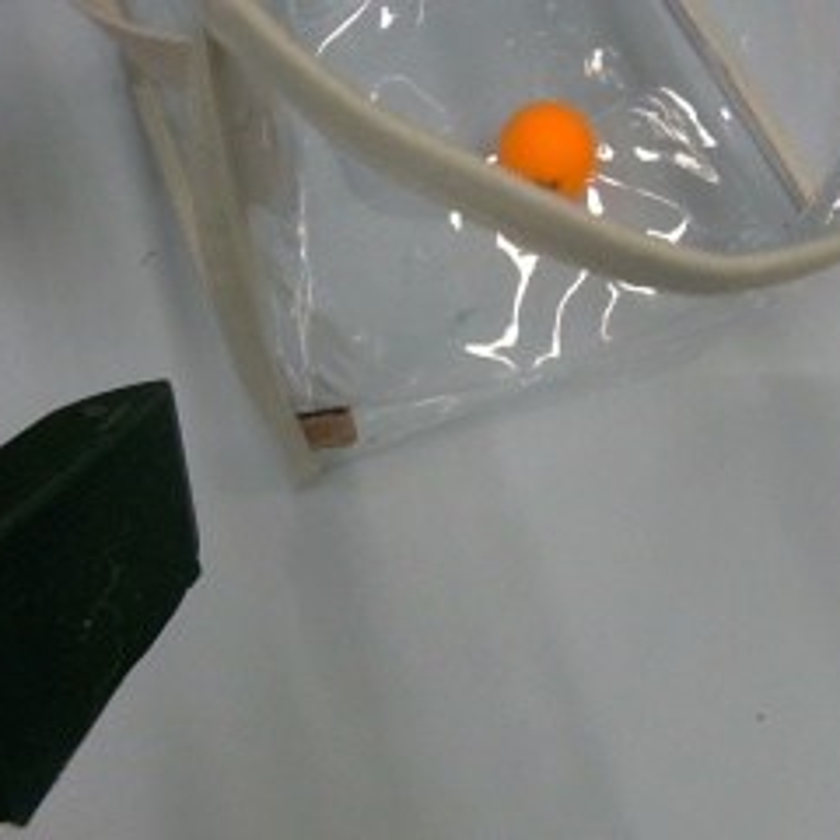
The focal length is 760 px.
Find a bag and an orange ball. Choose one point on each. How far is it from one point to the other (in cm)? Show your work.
Bag: pixel (425, 285), depth ≈ 32.0 cm
Orange ball: pixel (547, 141), depth ≈ 30.3 cm
Gap in the image plane ≈ 7.4 cm
Depth gap = 32.0 − 30.3 = 1.7 cm
Distance = √(gap in the image plane² + depth gap²) = √(7.4² + 1.7²) = 7.6 cm
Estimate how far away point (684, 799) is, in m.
0.275
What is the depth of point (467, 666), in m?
0.286
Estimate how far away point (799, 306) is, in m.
0.317
